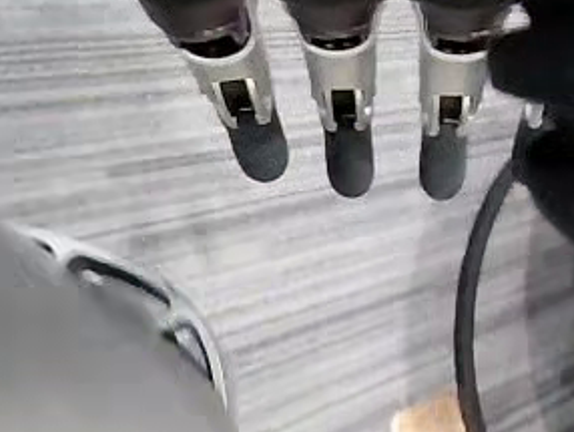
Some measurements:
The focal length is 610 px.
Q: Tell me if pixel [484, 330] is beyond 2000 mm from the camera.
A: No
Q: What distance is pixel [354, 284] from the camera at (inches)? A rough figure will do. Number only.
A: 27
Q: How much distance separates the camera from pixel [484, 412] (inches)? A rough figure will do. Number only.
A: 29
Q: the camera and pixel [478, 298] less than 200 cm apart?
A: Yes
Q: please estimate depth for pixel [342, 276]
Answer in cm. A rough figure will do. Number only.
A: 68
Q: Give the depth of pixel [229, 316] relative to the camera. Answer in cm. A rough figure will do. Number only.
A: 63
